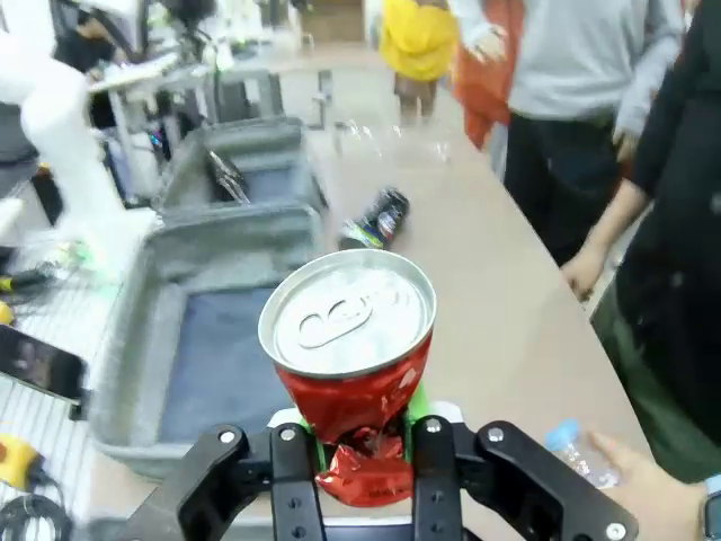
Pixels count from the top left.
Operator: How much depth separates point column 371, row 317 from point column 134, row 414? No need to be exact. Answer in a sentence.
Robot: Taking point column 371, row 317 as the reference, point column 134, row 414 is farther away by 24 centimeters.
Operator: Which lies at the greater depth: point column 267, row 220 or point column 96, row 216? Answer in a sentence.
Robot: In terms of distance to the camera, between point column 267, row 220 and point column 96, row 216 the larger belongs to point column 96, row 216.
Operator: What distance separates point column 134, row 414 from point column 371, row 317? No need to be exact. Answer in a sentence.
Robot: The estimated distance from point column 371, row 317 to point column 134, row 414 is 36 centimeters.
